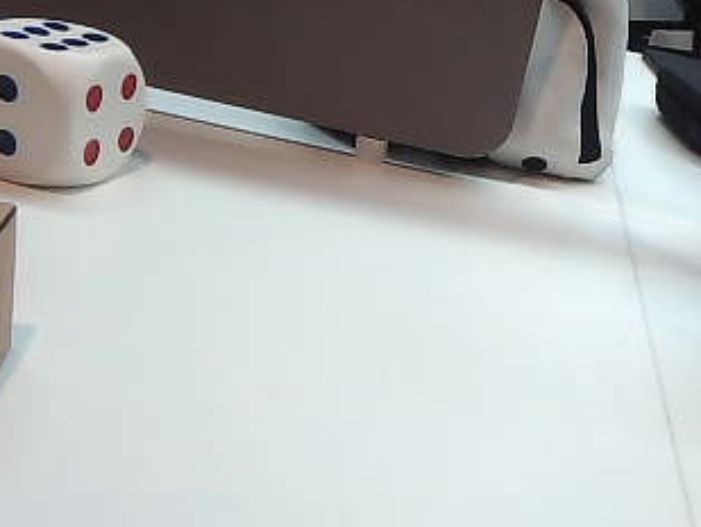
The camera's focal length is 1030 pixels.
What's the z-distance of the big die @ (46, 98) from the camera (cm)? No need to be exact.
Roughly 61 cm.

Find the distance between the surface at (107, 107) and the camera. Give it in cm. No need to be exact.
Roughly 64 cm.

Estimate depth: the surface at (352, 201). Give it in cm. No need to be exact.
Roughly 71 cm.

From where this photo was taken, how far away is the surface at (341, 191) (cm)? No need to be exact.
Roughly 72 cm.

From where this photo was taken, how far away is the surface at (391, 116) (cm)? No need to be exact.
Roughly 76 cm.

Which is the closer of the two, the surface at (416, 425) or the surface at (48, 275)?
The surface at (416, 425).

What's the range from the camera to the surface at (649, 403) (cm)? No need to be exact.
Roughly 52 cm.

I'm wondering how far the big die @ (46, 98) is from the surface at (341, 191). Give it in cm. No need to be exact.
Roughly 20 cm.

